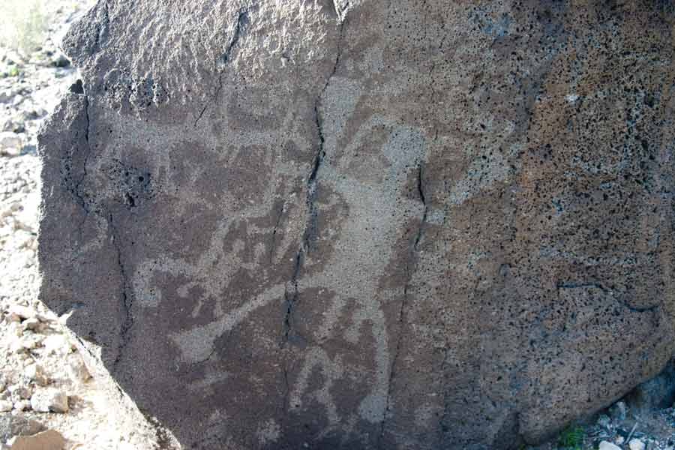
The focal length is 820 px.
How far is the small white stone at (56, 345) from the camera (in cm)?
271.1
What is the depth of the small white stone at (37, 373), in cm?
256.1
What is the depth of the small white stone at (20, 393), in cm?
247.7
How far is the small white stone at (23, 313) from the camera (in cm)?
282.6
